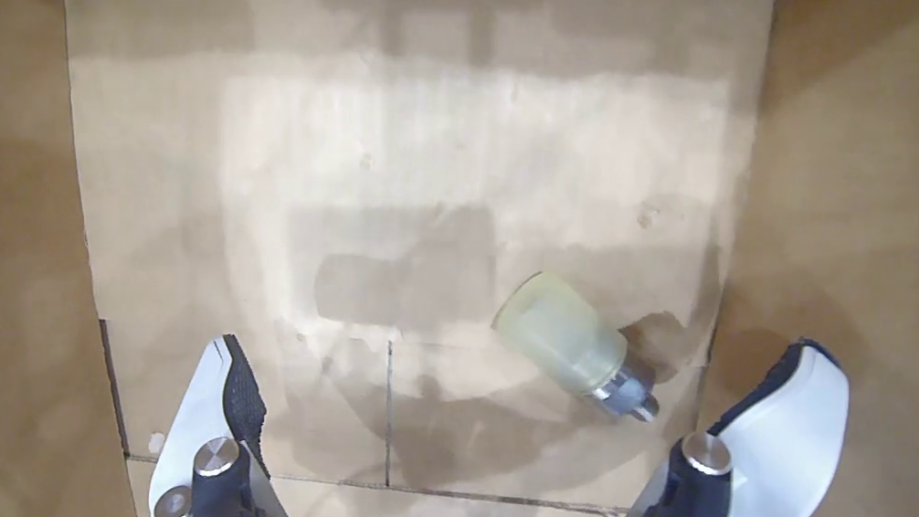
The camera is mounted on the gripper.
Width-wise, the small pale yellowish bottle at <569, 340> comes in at 1.0 inches.
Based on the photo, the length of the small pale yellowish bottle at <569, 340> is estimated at 2.4 inches.
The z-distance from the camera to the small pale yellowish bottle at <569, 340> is 5.6 inches.
